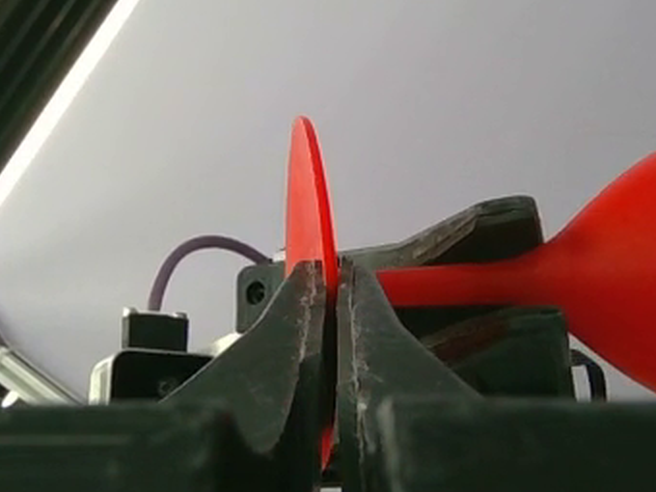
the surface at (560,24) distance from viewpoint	77 centimetres
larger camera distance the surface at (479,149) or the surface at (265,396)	The surface at (479,149)
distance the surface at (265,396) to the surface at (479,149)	73 centimetres
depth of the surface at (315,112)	81 centimetres
